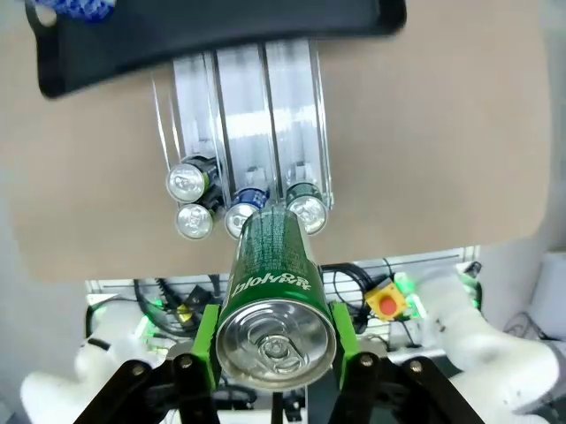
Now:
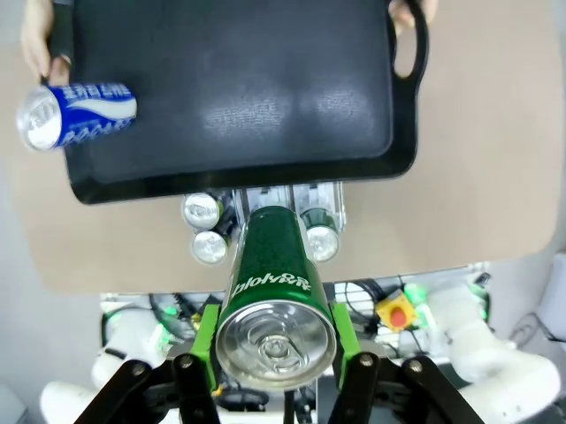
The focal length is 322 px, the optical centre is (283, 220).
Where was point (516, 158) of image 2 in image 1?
[503, 140]
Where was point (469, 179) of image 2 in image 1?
[456, 160]
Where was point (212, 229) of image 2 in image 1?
[197, 202]
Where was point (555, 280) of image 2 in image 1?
[546, 278]
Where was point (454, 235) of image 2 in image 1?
[443, 217]
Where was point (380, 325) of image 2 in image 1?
[371, 316]
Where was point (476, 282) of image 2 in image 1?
[466, 271]
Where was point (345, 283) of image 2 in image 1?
[333, 272]
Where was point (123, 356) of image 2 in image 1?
[106, 347]
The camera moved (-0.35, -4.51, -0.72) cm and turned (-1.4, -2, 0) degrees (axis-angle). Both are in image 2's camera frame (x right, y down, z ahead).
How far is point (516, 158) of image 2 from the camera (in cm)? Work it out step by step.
In image 1: (503, 140)
Lens distortion: too large to triangulate
Estimated depth ≈ 47.1 cm
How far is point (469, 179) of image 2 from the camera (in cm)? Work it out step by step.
In image 1: (456, 160)
Lens distortion: too large to triangulate
Estimated depth ≈ 49.3 cm
